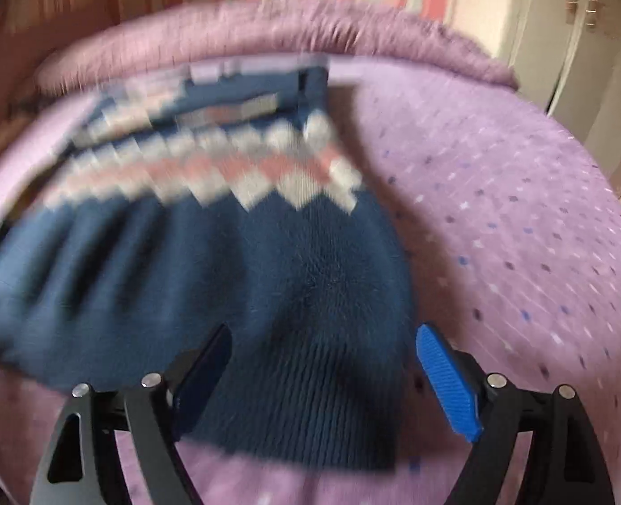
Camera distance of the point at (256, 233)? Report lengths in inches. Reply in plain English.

Measured from the camera, the point at (256, 233) is 8 in away.

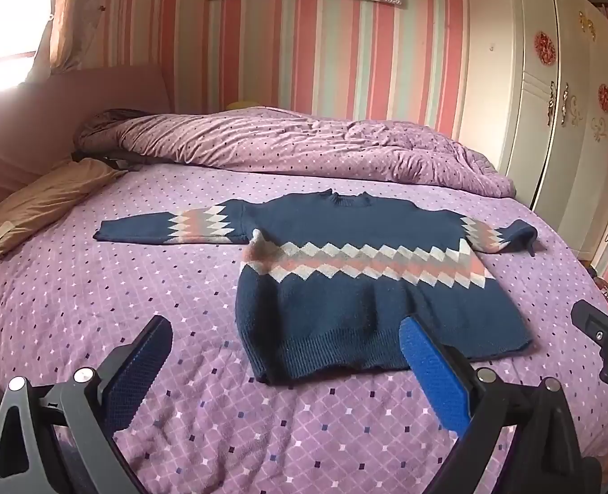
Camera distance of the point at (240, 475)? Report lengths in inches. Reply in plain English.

Measured from the camera, the point at (240, 475) is 9 in away.

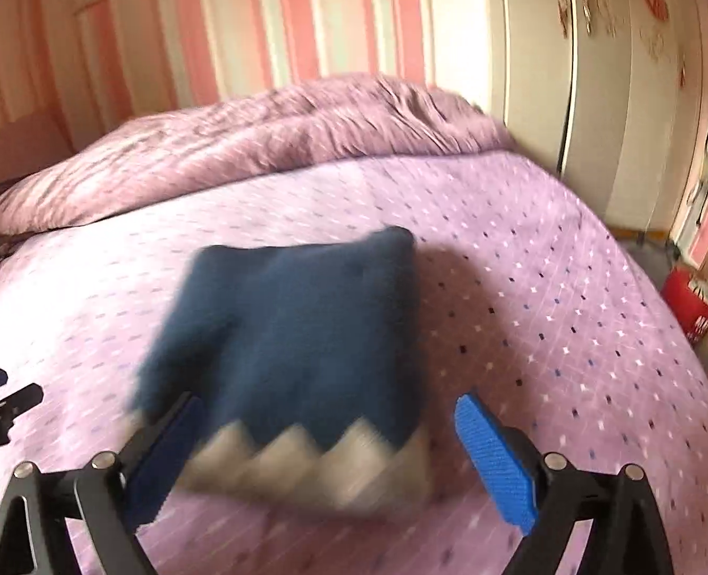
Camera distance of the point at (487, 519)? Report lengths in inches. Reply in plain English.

Measured from the camera, the point at (487, 519) is 7 in away.

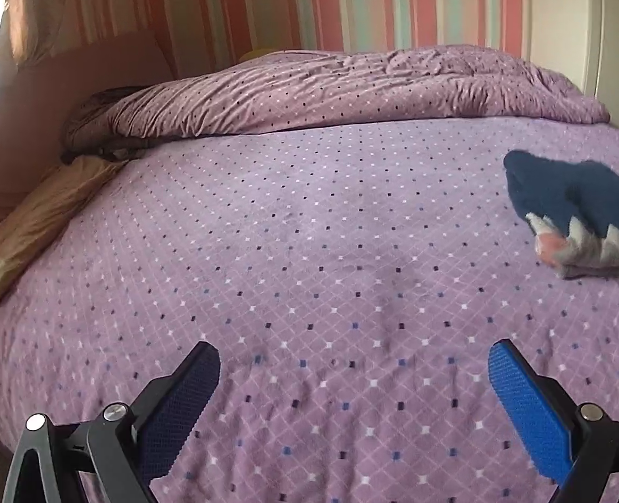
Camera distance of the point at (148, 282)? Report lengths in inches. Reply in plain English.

Measured from the camera, the point at (148, 282) is 20 in away.

